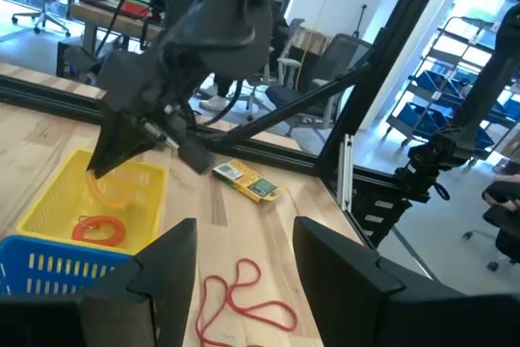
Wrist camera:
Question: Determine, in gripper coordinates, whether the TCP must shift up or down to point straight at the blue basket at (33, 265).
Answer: down

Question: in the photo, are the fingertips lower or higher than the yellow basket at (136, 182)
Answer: lower

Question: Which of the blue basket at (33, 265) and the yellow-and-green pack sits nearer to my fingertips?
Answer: the blue basket

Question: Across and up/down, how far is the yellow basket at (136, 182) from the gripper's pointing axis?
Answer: 11.8 cm to the left, 8.6 cm down

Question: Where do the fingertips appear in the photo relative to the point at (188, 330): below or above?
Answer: above

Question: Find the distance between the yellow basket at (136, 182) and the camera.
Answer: ~39.4 cm

